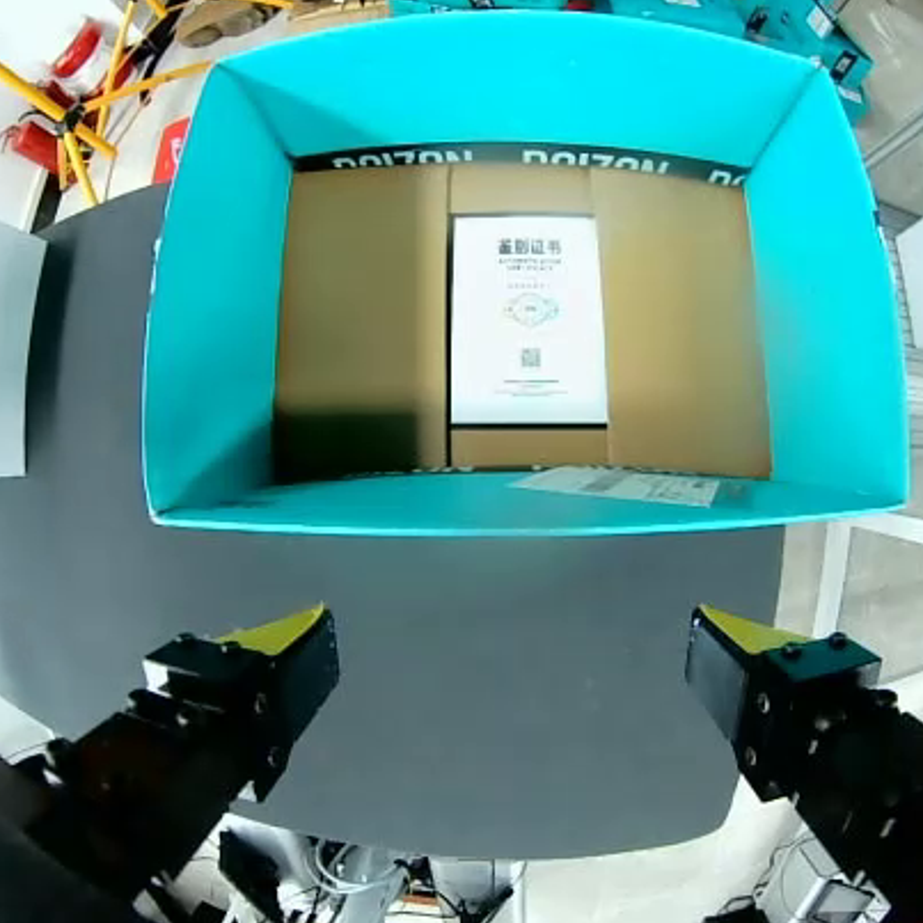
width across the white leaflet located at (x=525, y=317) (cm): 11
